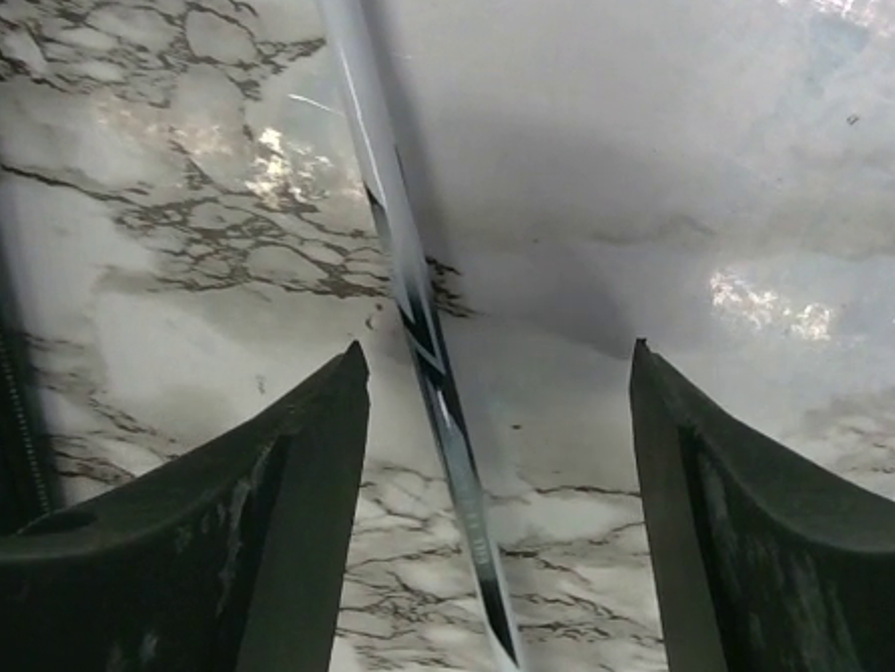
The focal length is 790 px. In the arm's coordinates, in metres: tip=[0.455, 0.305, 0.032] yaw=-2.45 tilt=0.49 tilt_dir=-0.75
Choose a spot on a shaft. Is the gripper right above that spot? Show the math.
Shaft: pixel (422, 352)
Where the gripper would land: (501, 343)
Gap right in the picture ≈ -0.016 m
Gap up in the picture ≈ 0.000 m
Picture right, in the arm's axes = (cos(yaw), sin(yaw)) = (cos(-2.45), sin(-2.45)) = (-0.770, -0.638)
Picture up, in the arm's axes = (-sin(yaw), cos(yaw)) = (0.638, -0.770)
Move = gap right × picture right + gap up × picture up = -0.016 × (-0.770, -0.638) + 0.000 × (0.638, -0.770) = (0.012, 0.010) m
Goal = tip + move = (0.455, 0.305) + (0.012, 0.010) = (0.467, 0.315) m
Length of the move = √(0.012² + 0.010²) = 0.016 m
Lined up (within 0.02 m)? 0.016 < 0.02, so yes
